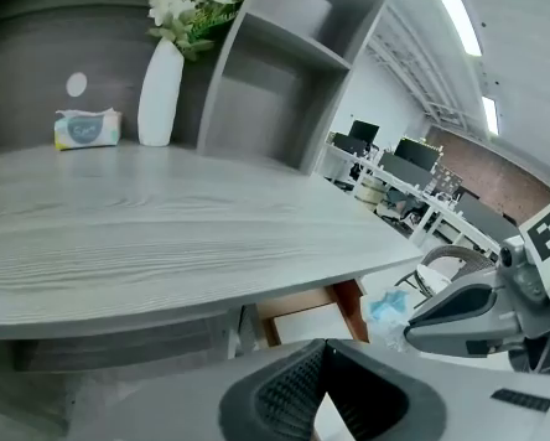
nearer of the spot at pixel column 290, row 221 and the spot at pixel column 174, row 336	spot at pixel column 290, row 221
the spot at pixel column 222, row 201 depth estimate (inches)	8.7
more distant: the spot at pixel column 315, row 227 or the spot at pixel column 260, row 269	spot at pixel column 315, row 227
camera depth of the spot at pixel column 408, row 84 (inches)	118.6
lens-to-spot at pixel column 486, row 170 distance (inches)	108.3
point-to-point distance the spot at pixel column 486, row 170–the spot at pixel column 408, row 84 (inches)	111.0
